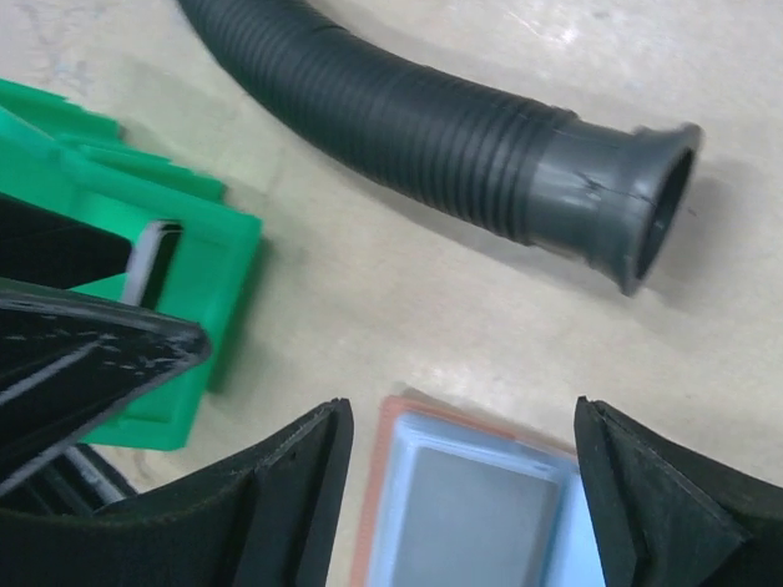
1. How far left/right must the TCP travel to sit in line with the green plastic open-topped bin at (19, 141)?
Left: 18.2 cm
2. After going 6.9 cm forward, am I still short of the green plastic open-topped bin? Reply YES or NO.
YES
